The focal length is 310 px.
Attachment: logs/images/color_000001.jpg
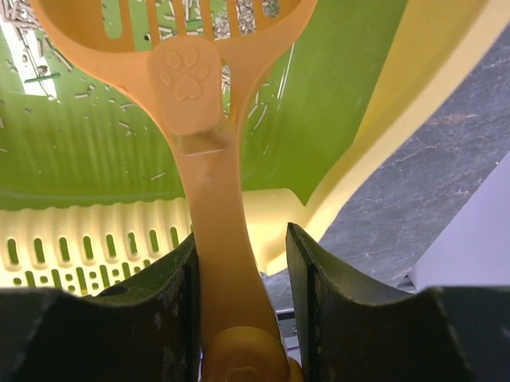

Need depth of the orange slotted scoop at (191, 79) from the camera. 8.2 cm
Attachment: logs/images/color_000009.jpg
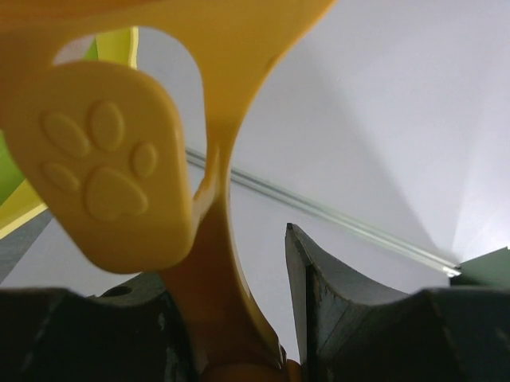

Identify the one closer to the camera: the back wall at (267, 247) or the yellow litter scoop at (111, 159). The yellow litter scoop
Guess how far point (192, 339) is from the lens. 8.3 cm
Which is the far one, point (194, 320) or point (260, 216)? Point (260, 216)
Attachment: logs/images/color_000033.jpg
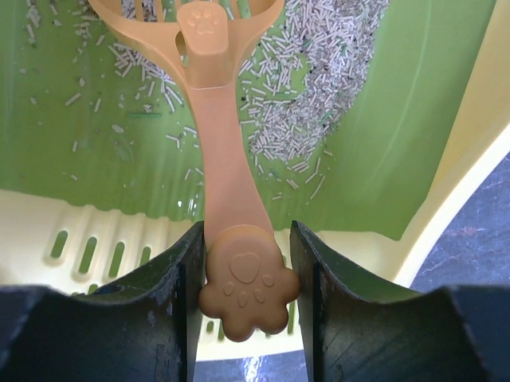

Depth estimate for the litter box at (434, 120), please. 19.7 cm
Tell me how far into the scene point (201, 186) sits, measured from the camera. 22.8 cm
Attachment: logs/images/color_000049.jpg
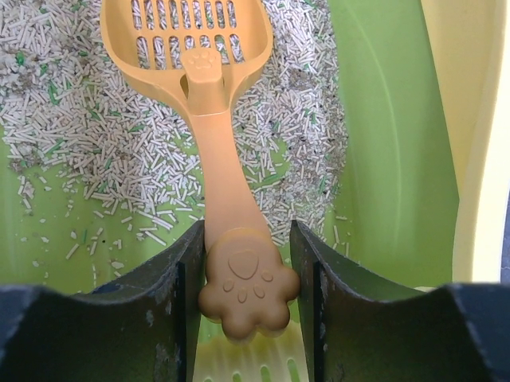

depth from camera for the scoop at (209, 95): 16.1 cm
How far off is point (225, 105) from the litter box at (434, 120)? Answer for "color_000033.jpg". 13.7 cm
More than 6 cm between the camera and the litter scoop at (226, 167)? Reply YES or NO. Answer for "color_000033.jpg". YES
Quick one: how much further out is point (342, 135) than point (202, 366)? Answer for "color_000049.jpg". 11.2 cm
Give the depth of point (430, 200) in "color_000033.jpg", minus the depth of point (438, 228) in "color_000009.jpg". -58.2 cm
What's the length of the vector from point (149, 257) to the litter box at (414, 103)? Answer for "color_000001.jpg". 16.0 cm
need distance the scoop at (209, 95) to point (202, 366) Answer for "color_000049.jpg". 12.6 cm
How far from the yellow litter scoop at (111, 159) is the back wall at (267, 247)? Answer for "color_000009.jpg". 70.6 cm
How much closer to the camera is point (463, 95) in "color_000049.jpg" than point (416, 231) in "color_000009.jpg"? 64.4 cm
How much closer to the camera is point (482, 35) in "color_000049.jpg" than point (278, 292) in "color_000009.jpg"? 57.5 cm
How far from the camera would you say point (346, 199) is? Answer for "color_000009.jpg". 76.5 cm
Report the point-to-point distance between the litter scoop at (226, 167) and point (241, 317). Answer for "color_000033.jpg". 6.6 cm
